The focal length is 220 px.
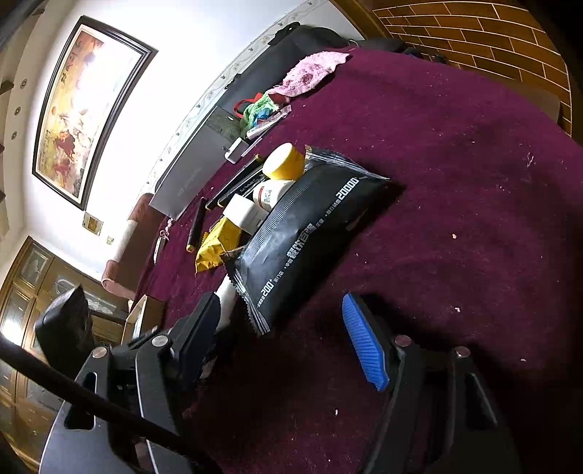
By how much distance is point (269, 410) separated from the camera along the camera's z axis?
11.8cm

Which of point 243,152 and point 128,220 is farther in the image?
point 128,220

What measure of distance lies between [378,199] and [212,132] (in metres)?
0.402

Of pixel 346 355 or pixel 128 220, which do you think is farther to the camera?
pixel 128 220

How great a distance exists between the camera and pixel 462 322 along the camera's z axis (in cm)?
7.0

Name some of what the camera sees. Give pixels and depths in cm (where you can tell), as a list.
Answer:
- black pouch (309, 237): 13.6 cm
- maroon cloth (473, 153)
- dark-framed painting (86, 109)
- small framed plaque (92, 223): 197.4 cm

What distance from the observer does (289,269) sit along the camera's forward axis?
5.44 inches

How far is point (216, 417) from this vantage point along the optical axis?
0.145 metres

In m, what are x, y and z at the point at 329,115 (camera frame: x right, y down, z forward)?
(0.061, -0.152, 0.243)

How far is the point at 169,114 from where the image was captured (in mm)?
1404

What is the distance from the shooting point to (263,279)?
144 mm

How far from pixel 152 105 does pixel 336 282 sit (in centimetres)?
189.8

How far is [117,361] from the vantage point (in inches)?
2.23

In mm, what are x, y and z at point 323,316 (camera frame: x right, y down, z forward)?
(26, 48, 131)

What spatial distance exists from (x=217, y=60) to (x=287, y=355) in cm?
175.2

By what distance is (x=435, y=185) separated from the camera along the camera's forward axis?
0.358 feet

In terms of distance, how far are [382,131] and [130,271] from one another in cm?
169.2

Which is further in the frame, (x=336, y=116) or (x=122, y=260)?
(x=122, y=260)
